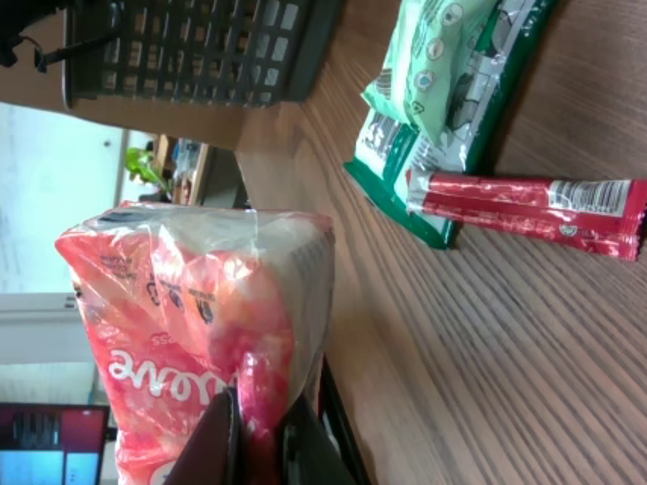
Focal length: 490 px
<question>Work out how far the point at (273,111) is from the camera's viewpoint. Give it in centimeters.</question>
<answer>About 74.1 centimeters</answer>
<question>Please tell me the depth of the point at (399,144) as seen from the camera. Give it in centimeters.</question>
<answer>About 36.6 centimeters</answer>
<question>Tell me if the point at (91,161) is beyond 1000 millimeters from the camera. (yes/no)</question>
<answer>Yes</answer>
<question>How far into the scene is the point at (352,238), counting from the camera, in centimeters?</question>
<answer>About 45.2 centimeters</answer>
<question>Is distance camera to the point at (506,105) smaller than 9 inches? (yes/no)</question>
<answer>No</answer>
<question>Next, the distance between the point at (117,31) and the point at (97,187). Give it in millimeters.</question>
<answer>About 2211 millimeters</answer>
